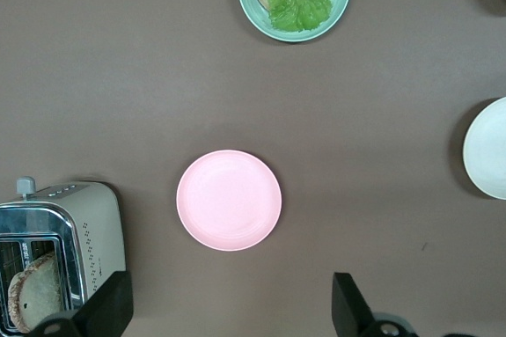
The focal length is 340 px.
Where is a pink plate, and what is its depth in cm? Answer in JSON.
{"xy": [228, 194], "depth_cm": 66.5}
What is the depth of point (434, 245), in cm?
68.0
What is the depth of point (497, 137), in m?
0.639
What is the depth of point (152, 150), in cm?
65.5
